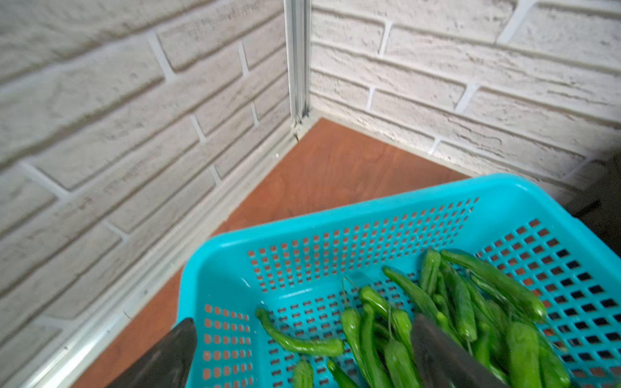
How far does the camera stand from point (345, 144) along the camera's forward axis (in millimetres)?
411

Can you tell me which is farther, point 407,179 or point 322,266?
point 407,179

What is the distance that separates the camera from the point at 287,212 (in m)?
0.331

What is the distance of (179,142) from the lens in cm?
29.9

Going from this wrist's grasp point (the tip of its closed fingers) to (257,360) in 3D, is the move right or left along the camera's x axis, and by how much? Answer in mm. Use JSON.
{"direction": "left", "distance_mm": 50}

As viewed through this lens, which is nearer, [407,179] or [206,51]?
[206,51]

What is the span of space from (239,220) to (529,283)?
356mm

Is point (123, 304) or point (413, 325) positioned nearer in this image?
point (413, 325)

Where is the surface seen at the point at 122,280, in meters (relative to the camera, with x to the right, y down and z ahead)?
(-0.262, 0.108, 0.309)

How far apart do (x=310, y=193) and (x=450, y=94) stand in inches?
10.49

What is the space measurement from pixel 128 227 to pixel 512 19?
539 millimetres

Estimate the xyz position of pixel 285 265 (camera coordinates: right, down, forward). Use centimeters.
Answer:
(-2.2, 6.5, 22.5)

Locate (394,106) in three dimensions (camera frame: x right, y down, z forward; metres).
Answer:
(0.165, -0.161, 0.406)

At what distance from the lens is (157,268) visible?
31.4 centimetres

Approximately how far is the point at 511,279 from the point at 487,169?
0.227 meters

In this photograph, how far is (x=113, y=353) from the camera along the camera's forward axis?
0.769 feet

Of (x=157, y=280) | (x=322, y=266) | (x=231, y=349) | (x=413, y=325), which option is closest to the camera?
(x=413, y=325)

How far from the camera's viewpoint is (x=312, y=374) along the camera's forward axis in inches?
8.11

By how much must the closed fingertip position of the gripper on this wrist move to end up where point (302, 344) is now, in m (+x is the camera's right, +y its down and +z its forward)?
(-0.004, 0.087, 0.123)

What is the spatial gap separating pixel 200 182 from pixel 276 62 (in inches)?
9.41

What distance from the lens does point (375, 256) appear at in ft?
0.853

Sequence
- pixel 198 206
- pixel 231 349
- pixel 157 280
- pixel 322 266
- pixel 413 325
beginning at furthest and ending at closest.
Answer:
1. pixel 198 206
2. pixel 157 280
3. pixel 322 266
4. pixel 231 349
5. pixel 413 325

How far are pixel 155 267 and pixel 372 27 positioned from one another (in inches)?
18.85

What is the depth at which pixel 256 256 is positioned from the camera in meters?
0.204

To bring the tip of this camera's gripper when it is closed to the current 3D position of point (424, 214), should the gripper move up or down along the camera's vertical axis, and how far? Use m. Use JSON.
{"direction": "up", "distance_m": 0.036}

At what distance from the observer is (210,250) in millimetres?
181

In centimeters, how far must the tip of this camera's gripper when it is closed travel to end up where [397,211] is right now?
14.7
